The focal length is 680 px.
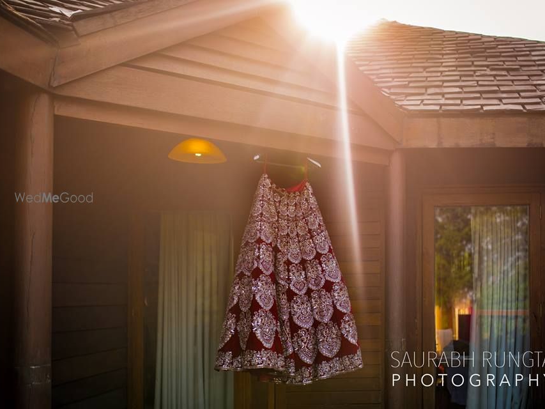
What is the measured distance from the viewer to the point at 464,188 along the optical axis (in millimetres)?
5521

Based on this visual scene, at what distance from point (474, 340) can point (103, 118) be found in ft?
11.8

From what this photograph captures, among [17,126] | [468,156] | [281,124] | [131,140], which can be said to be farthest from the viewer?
[468,156]

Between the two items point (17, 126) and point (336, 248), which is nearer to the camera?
point (17, 126)

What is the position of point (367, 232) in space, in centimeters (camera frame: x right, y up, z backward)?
(78, -23, -559)

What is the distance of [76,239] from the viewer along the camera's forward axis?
4921mm

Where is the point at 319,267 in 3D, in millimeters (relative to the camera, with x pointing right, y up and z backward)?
(309, -412, -4427)

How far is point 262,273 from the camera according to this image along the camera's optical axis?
13.7ft

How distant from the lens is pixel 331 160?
5271 mm

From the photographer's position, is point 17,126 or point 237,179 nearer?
point 17,126

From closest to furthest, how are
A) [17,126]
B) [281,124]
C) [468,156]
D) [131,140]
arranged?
[17,126] → [281,124] → [131,140] → [468,156]

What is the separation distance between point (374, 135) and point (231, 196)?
5.38 ft

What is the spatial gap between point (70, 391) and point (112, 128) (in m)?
2.12

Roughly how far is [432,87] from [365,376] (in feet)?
7.72

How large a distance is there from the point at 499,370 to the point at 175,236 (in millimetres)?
2854

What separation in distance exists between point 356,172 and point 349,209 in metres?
0.32

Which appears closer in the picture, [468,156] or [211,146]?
[211,146]

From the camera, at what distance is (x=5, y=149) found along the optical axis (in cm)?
417

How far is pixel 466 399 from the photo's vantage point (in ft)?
18.1

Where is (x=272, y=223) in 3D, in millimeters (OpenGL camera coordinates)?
(0, -123, -4398)

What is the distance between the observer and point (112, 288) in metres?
5.30

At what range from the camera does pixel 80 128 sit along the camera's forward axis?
4090 millimetres

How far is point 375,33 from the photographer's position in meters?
8.03
